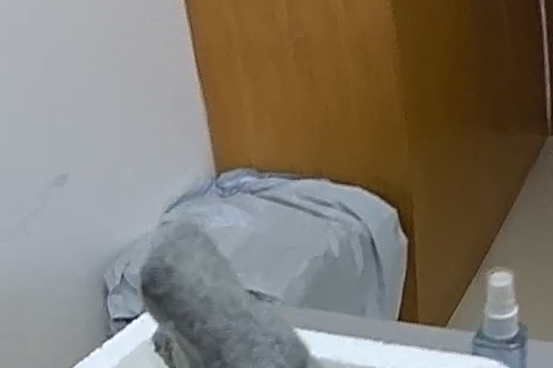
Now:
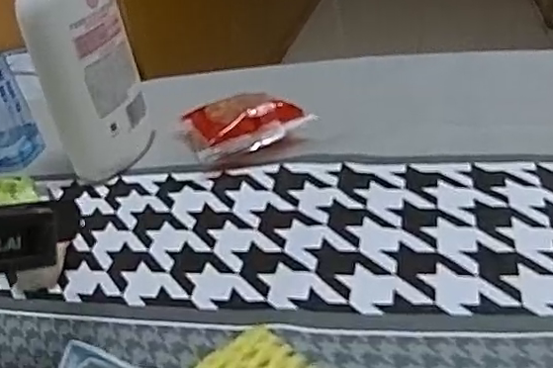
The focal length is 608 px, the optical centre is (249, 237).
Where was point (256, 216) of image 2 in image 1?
out of view
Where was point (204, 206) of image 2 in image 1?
out of view
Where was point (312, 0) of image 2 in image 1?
[533, 152]
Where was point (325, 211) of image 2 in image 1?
out of view
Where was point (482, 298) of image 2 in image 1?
out of view
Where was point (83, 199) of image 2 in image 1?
out of view
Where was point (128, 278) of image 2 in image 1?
out of view
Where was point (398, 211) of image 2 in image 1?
out of view
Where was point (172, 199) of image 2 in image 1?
out of view
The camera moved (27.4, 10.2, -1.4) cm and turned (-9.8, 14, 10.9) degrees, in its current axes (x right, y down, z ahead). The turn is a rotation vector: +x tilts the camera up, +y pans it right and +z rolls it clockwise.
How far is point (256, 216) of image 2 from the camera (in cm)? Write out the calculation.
Same point in image 1: out of view, so can't triangulate
Estimated depth ≈ 31.5 cm
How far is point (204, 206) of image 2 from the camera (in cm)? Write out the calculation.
Same point in image 1: out of view, so can't triangulate
Estimated depth ≈ 33.3 cm
